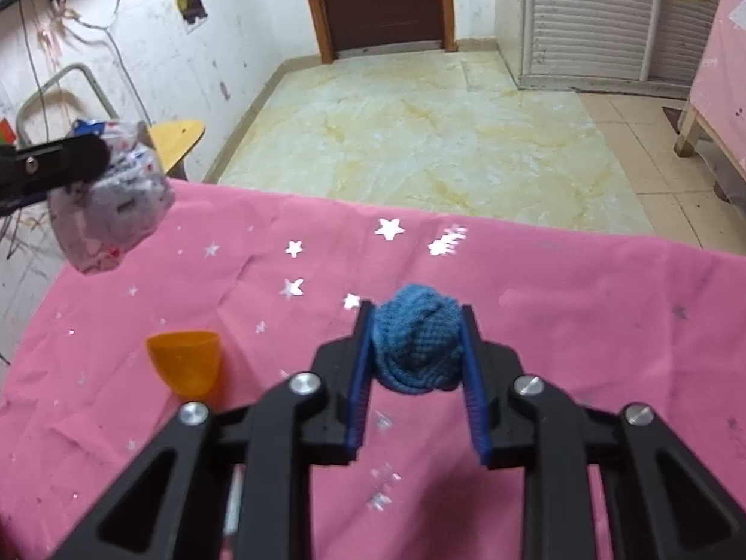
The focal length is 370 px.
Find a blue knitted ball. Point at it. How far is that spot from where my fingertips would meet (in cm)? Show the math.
Where the fingertips would meet: pixel (417, 330), depth ~ 12.9 cm
Blue knitted ball: pixel (416, 328), depth ~ 10.1 cm
Forward = object depth - fingertip depth = 10.1 - 12.9 = -2.8 cm
Right of the fingertips ~ -0.1 cm
Down from the fingertips ~ -0.9 cm
Straight-line distance = sqrt(forward**2 + right**2 + down**2) = sqrt((-2.8)**2 + (-0.1)**2 + (-0.9)**2) = 2.9 cm
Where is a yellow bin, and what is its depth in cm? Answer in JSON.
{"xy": [187, 360], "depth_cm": 14.5}
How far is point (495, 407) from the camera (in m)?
0.073
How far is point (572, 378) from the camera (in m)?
0.152
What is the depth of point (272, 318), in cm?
18.9
